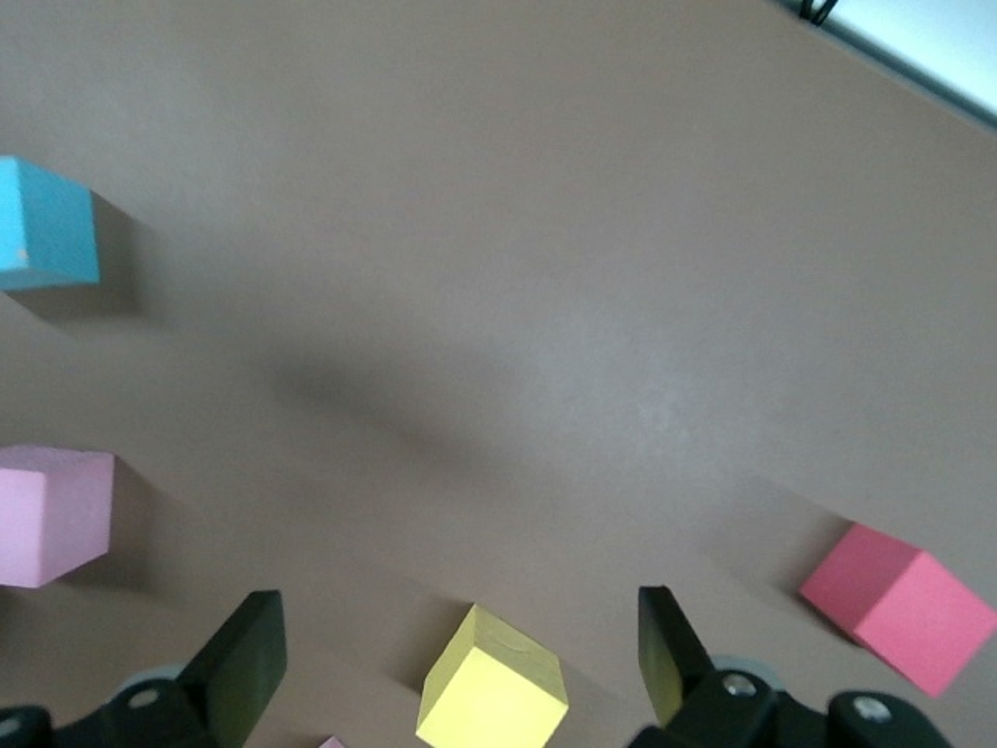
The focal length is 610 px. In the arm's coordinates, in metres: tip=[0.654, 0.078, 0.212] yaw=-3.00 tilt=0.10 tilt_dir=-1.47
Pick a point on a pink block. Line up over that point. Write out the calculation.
Pink block: at (877, 585)
Going straight down, the gripper lands at: (480, 465)
Error right in the picture ~ 0.223 m
Error up in the picture ~ -0.064 m
Picture right, in the arm's axes = (cos(yaw), sin(yaw)) = (cos(-3.00), sin(-3.00)) = (-0.990, -0.141)
Picture up, in the arm's axes = (-sin(yaw), cos(yaw)) = (0.141, -0.990)
Move = error right * picture right + error up * picture up = 0.223 * (-0.990, -0.141) + (-0.064) * (0.141, -0.990) = (-0.230, 0.032) m
Goal = tip + move = (0.654, 0.078) + (-0.230, 0.032) = (0.424, 0.110) m
Length of the move = sqrt((-0.230)**2 + 0.032**2) = 0.232 m
Lined up before moving (within 0.02 m)? 0.232 >= 0.02, so no
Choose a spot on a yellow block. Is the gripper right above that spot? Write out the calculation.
Yellow block: at (493, 692)
Going straight down, the gripper lands at: (480, 465)
Error right in the picture ~ 0.006 m
Error up in the picture ~ -0.115 m
Picture right, in the arm's axes = (cos(yaw), sin(yaw)) = (cos(-3.00), sin(-3.00)) = (-0.990, -0.141)
Picture up, in the arm's axes = (-sin(yaw), cos(yaw)) = (0.141, -0.990)
Move = error right * picture right + error up * picture up = 0.006 * (-0.990, -0.141) + (-0.115) * (0.141, -0.990) = (-0.022, 0.113) m
Goal = tip + move = (0.654, 0.078) + (-0.022, 0.113) = (0.632, 0.191) m
Length of the move = sqrt((-0.022)**2 + 0.113**2) = 0.115 m
Lined up (within 0.02 m)? 0.115 >= 0.02, so no
